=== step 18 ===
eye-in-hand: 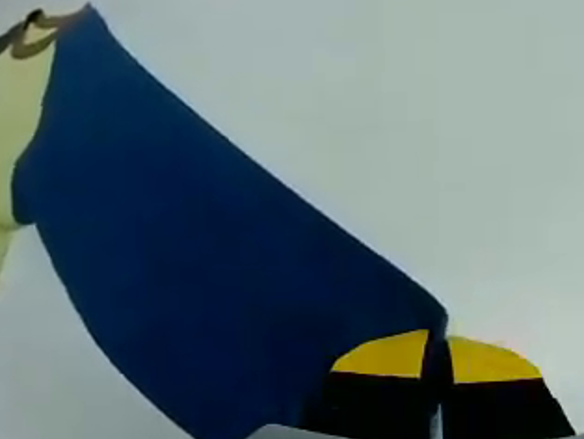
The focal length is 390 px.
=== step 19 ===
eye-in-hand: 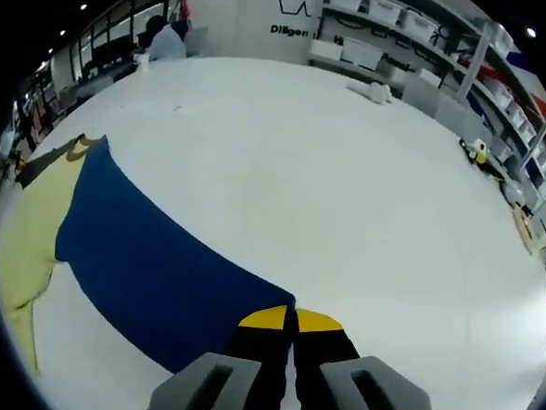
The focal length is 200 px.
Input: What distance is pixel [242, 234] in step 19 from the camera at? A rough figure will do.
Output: ~16 cm
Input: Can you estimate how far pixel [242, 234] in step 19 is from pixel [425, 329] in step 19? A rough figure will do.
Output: ~19 cm
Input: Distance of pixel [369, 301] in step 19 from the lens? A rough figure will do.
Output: ~13 cm
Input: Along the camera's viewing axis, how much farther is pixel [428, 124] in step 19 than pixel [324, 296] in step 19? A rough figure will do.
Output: ~36 cm
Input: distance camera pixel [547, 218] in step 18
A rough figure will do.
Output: ~14 cm
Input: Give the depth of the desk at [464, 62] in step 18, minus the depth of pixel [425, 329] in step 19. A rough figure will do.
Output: 8 cm
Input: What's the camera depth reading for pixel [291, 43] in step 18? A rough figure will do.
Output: ~22 cm
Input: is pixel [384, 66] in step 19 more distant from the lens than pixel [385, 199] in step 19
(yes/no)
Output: Yes
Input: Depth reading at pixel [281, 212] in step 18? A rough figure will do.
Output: ~16 cm
